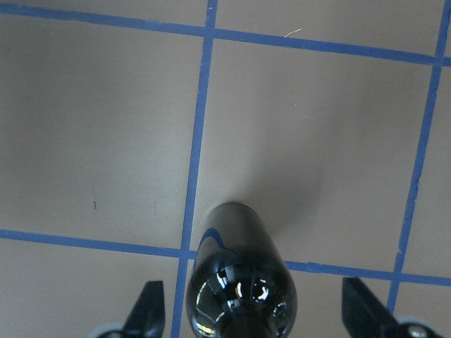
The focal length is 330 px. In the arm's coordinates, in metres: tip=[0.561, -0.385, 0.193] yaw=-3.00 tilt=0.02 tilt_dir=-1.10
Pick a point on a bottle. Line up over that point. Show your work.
Bottle: at (242, 291)
Spot straight below the gripper: (247, 259)
Offset right in the picture ~ -0.004 m
Offset up in the picture ~ -0.016 m
Picture right, in the arm's axes = (cos(yaw), sin(yaw)) = (cos(-3.00), sin(-3.00)) = (-0.990, -0.141)
Picture up, in the arm's axes = (-sin(yaw), cos(yaw)) = (0.141, -0.990)
Move = offset right * picture right + offset up * picture up = -0.004 * (-0.990, -0.141) + (-0.016) * (0.141, -0.990) = (0.002, 0.016) m
Goal = tip + move = (0.561, -0.385) + (0.002, 0.016) = (0.563, -0.369) m
Distance to move = sqrt(0.002**2 + 0.016**2) = 0.016 m
Lined up to begin with (within 0.02 m)? 0.016 < 0.02, so yes
